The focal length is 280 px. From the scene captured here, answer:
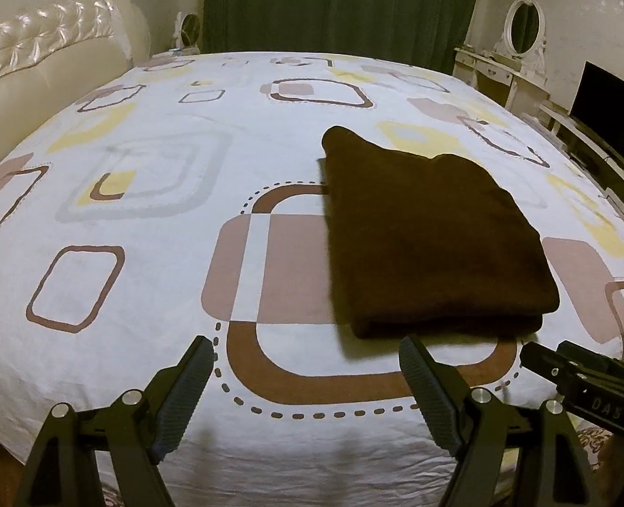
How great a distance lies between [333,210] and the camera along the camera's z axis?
0.261m

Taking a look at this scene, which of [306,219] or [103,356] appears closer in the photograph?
[103,356]

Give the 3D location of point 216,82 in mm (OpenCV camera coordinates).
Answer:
(-267, -488, 673)

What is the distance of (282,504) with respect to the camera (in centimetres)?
10.7

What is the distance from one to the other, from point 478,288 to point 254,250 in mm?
179

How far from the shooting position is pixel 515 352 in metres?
0.176

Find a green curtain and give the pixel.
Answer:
(339, 2)

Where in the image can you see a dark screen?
[621, 113]

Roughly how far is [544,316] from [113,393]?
1.196ft

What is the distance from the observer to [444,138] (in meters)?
0.480

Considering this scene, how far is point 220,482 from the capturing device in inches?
4.37

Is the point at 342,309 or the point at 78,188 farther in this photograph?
the point at 78,188

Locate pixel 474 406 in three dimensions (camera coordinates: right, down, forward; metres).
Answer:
(0.048, 0.044, 0.065)

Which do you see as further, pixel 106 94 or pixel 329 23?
pixel 329 23

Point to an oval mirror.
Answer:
[520, 34]

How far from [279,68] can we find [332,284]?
0.889 m

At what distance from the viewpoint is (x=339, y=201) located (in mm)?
260

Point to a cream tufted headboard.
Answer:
(4, 93)

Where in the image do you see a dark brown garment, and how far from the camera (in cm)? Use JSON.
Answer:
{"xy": [432, 240], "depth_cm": 21.7}

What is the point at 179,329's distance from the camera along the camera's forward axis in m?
0.172

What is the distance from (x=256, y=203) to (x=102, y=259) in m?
0.161

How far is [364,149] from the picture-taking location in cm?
31.5

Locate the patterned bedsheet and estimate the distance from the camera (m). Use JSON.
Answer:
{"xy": [141, 240], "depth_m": 0.231}
